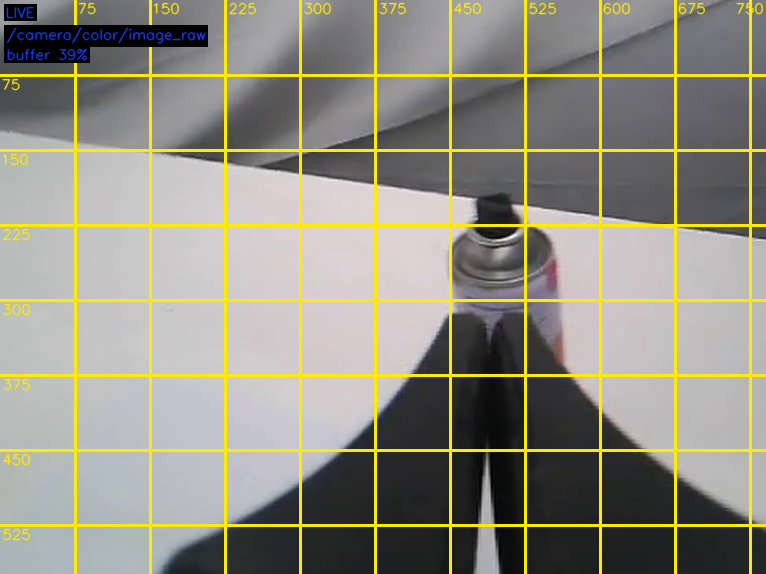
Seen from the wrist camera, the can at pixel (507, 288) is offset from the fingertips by 0.7 in to the right.
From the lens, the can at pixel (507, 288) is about 15.5 in away.
